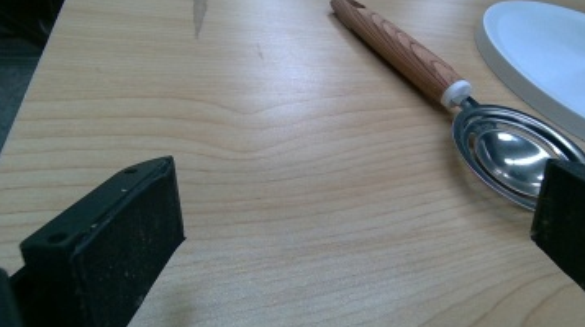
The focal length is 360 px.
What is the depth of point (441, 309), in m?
0.124
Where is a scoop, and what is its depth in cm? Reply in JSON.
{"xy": [507, 143], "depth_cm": 17.6}
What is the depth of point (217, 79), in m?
0.182
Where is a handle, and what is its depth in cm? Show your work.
Location: (425, 69)
Opposite edges: (388, 61), (410, 36)
Size in pixels = √((410 − 388)² + (61 − 36)²) = 33 px
Actual size ≈ 1.9 cm
Distance = focal length × actual size / size in pixels = 360 × 1.9 / 33 = 20.7 cm
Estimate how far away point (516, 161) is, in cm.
17.1
